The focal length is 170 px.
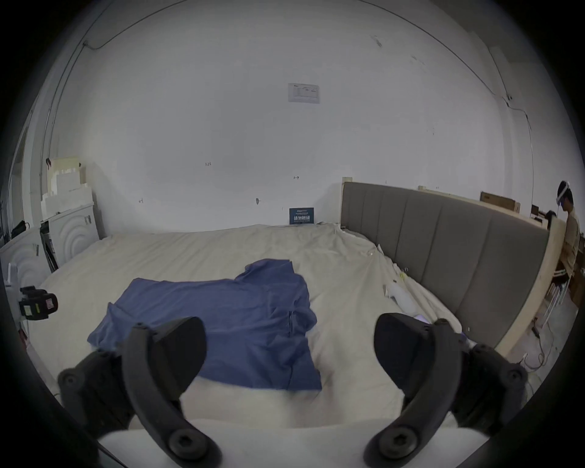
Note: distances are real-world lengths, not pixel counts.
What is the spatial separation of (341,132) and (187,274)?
126.2 cm

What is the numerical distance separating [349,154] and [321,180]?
0.971ft

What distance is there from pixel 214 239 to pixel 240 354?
75.7 cm

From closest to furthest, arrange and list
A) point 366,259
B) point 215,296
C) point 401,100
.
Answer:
point 215,296
point 366,259
point 401,100

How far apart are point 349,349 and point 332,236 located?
0.641 metres

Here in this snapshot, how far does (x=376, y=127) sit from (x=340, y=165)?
45.7 centimetres

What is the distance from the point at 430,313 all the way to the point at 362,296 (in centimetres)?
20.2

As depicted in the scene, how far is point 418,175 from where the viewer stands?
1.243 meters

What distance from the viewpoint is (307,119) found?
102.4 centimetres

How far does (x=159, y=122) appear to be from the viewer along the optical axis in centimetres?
85.8

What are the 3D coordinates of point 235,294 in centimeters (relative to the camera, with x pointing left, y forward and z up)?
(16.9, 48.0, -18.0)

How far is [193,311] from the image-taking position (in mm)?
396

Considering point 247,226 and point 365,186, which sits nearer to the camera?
point 365,186

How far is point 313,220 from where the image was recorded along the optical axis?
125.9 centimetres

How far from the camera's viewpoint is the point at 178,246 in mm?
820

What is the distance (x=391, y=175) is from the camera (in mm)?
1221

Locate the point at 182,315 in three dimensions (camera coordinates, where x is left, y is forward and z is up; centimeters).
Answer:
(29.7, 37.4, -21.9)

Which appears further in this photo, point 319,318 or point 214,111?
point 214,111

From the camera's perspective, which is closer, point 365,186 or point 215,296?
point 215,296

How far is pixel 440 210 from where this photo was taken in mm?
361

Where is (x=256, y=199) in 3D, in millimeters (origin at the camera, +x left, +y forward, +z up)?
(247, 1160, 244)

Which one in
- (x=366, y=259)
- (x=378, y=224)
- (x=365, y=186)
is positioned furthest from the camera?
(x=365, y=186)

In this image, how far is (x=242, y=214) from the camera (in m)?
1.180
